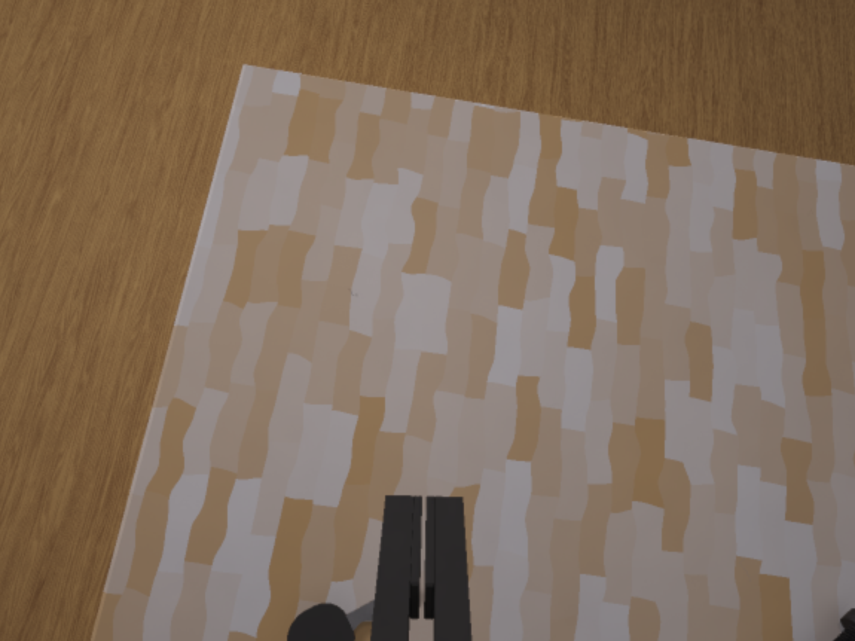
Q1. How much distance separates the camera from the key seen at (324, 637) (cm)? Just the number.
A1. 19

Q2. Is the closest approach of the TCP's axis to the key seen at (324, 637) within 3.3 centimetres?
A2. No

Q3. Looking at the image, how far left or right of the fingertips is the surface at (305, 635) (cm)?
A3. left: 4

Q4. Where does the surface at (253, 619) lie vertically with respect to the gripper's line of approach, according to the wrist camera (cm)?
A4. down: 7

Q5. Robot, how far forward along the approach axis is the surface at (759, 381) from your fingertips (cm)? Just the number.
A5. 9

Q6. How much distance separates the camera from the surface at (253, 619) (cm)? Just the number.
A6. 19

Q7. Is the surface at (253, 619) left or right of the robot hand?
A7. left

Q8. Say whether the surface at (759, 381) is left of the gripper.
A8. No

